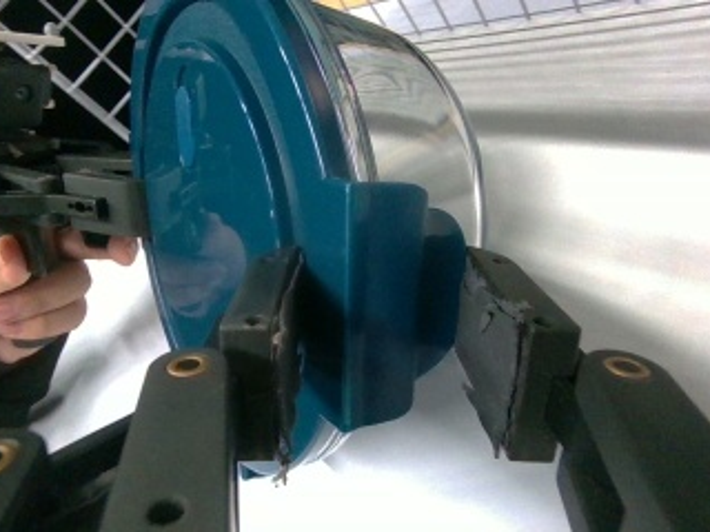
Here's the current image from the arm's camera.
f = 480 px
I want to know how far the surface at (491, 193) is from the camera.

About 195 mm from the camera.

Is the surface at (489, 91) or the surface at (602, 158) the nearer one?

It looks like the surface at (602, 158) is nearer.

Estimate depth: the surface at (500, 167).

I'd say 200 mm.

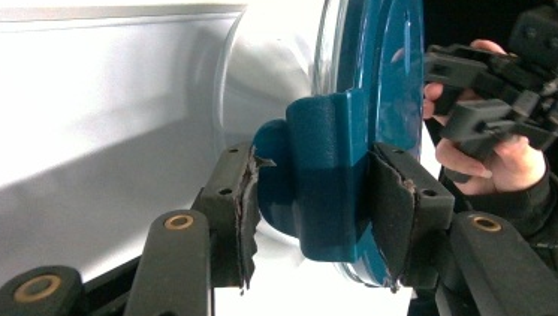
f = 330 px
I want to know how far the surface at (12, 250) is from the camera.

About 96 mm from the camera.

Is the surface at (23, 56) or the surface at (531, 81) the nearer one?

It looks like the surface at (23, 56) is nearer.

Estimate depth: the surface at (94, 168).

I'd say 121 mm.

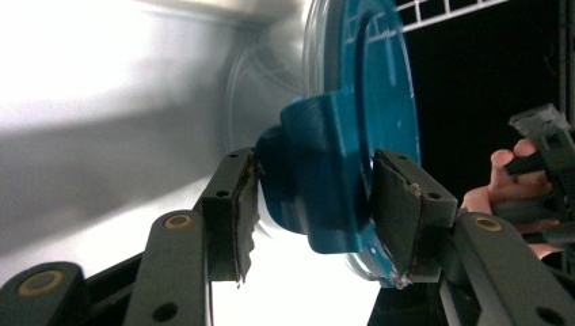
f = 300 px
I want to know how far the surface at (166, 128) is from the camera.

About 115 mm from the camera.

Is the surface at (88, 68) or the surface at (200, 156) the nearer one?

It looks like the surface at (88, 68) is nearer.

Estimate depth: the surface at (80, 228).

I'd say 88 mm.

